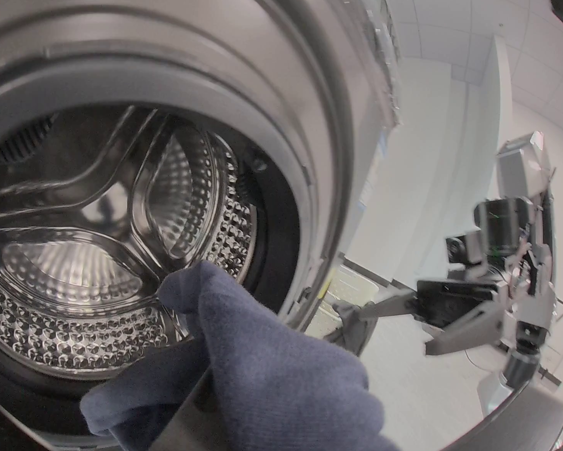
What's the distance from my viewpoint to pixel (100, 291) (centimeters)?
27.8 centimetres
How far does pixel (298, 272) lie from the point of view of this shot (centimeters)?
21.1 centimetres
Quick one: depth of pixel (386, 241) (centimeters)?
224.5 centimetres
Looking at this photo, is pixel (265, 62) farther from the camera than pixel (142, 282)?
No
